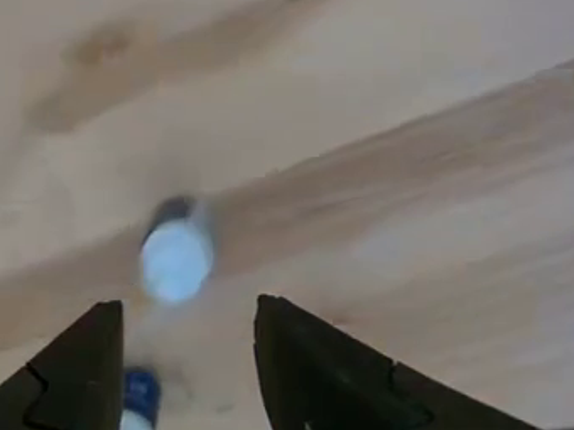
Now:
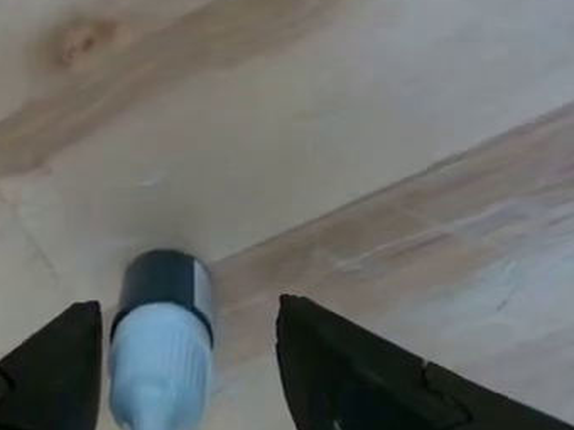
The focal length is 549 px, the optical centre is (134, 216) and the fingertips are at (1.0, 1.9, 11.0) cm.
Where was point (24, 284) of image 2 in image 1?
[54, 211]
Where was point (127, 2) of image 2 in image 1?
[139, 25]
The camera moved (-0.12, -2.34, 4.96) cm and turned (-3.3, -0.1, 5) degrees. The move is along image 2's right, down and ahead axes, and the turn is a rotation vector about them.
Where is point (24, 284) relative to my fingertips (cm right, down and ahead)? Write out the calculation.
In image 1: (54, 211)
Lens distortion: small
Corrected for the turn = (54, 211) rotated by (3.3, 0.1, -5) degrees = (53, 186)
Shift in y = 186 - 284 = -98 px
Pixels from centre = 186 - 216 = -30 px
Depth = (focal length · move down - pixels from centre · move ahead) / shift = (549 · (-2.34) - (-30) · 4.96) / (-98) = (-1284.66 - (-148.8)) / (-98) = -1135.86 / (-98) = 11.6 cm
Right of the camera = (x - centre x) · depth / focal length = (24 - 134) · 11.6 / 549 = -2.3 cm
Down from the camera = (y - centre y) · depth / focal length = (284 - 216) · 11.6 / 549 = 1.4 cm
Offset = (right, down, depth) - fingertips = (-2.3, 1.4, 11.6) - (1.0, 1.9, 11.0) = (-3.3, -0.5, 0.6) cm
Would the fingertips close on that exact spot? maybe
